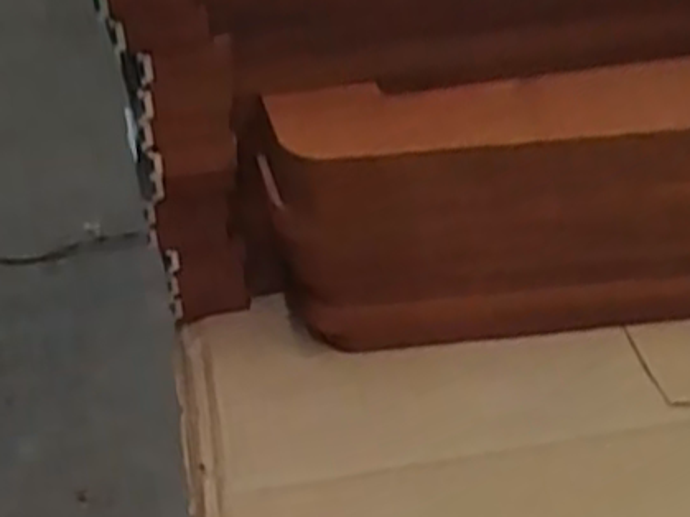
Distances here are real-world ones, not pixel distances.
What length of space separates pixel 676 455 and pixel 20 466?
3.283 ft

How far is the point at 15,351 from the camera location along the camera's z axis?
142.0 centimetres

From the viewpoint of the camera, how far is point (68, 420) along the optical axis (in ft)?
4.344

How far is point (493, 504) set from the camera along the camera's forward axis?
0.426 m

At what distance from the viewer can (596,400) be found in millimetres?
476

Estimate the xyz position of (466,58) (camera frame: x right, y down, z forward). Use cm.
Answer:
(5.8, -9.5, 47.8)

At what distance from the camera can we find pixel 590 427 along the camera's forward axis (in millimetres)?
462

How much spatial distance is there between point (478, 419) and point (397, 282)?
0.074m

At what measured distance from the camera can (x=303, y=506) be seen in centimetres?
42.9

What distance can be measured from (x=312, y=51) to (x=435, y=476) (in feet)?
0.627

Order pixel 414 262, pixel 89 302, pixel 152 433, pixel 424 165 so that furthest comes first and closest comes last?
pixel 89 302 > pixel 152 433 > pixel 414 262 > pixel 424 165

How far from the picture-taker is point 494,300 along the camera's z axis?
488 millimetres

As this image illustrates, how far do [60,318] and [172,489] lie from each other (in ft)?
1.184

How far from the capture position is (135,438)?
1.299 metres

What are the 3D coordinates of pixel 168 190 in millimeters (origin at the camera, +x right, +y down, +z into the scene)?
(-77, -30, 454)

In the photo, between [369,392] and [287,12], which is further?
[369,392]

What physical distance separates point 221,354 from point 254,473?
0.075 metres

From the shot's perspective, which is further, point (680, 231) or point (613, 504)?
point (680, 231)

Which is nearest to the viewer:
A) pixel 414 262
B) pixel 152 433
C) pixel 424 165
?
pixel 424 165

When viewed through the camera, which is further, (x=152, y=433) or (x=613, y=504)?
(x=152, y=433)

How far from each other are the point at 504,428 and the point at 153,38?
227 mm

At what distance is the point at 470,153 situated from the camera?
41.3 cm

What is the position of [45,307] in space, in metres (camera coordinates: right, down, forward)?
(-0.426, 0.070, 1.479)
